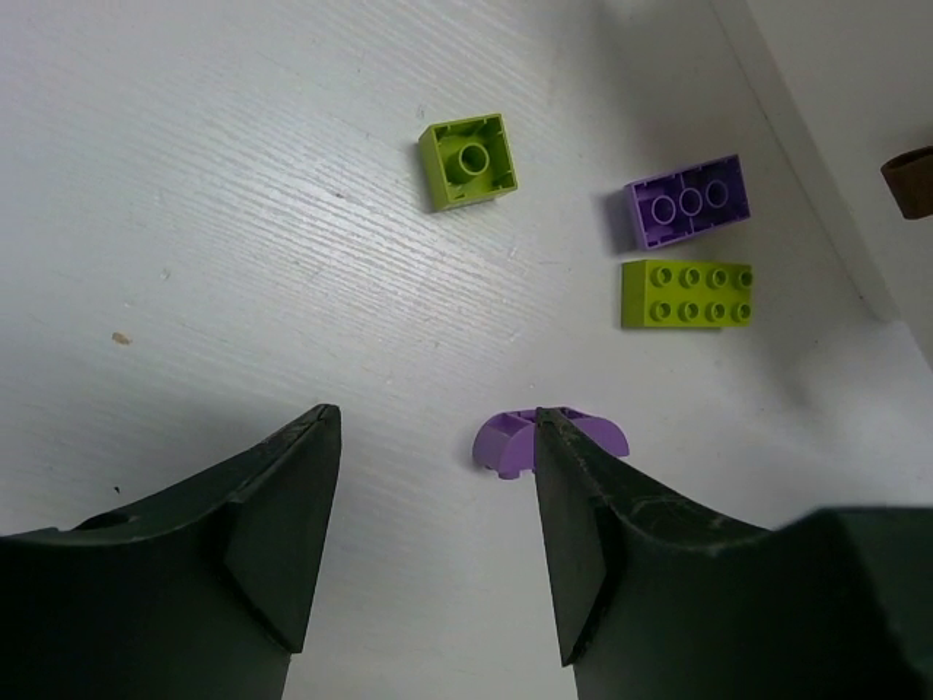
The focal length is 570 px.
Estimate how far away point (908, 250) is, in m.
0.220
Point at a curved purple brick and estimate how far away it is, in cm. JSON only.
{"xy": [503, 445], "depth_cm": 23.9}
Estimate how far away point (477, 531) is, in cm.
26.8
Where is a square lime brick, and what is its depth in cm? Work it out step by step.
Position in the image: (464, 153)
Edges: (426, 170), (509, 150)
Apparent size = √((509 - 426)² + (170 - 150)²) = 85 px
True size ≈ 3.6 cm
Depth = focal length · true size / apparent size = 570 · 3.6 / 85 = 24.1 cm
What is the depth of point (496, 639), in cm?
27.4
